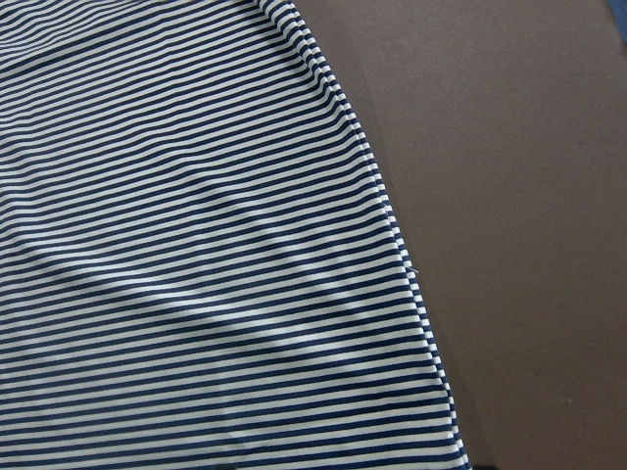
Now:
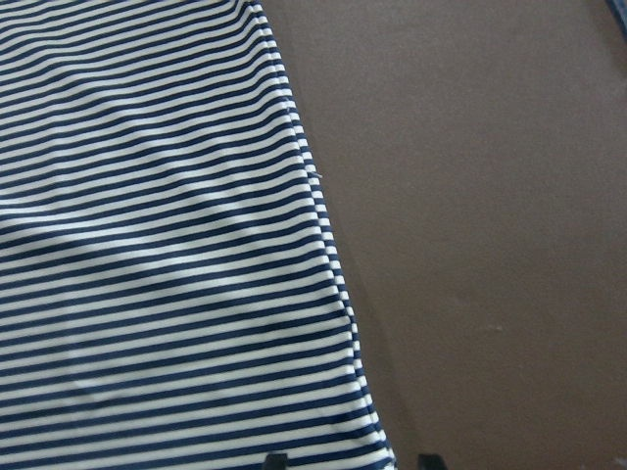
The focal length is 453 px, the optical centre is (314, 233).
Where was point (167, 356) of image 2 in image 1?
[300, 415]
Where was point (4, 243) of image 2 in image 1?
[163, 320]
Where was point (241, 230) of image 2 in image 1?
[353, 315]
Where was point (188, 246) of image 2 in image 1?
[310, 326]
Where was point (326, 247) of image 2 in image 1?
[425, 332]
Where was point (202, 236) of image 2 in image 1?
[321, 318]
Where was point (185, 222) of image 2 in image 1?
[307, 307]
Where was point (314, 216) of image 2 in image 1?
[414, 306]
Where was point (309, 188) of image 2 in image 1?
[408, 282]
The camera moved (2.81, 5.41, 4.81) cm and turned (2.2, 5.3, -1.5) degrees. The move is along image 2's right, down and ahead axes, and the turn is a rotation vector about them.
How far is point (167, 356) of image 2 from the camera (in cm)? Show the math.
In image 1: (300, 415)
Lens distortion: small
Without the rotation = (300, 415) rotated by (-2.2, -5.3, 1.5) degrees = (252, 436)
Disparity in x = 252 - 167 = 85 px
Pixels from centre = 252 - 314 = -62 px
Depth = (focal length × move right - pixels from centre × move ahead) / disparity = (453 × 2.81 - (-62) × 4.81) / 85 = (1272.93 - (-298.22)) / 85 = 1571.15 / 85 = 18.5 cm
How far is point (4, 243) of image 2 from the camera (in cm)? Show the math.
In image 1: (163, 320)
Lens distortion: small
Without the rotation = (163, 320) rotated by (-2.2, -5.3, 1.5) degrees = (111, 337)
Disparity in x = 111 - 4 = 107 px
Pixels from centre = 111 - 314 = -203 px
Depth = (focal length × move right - pixels from centre × move ahead) / disparity = (453 × 2.81 - (-203) × 4.81) / 107 = (1272.93 - (-976.43)) / 107 = 2249.36 / 107 = 21.0 cm
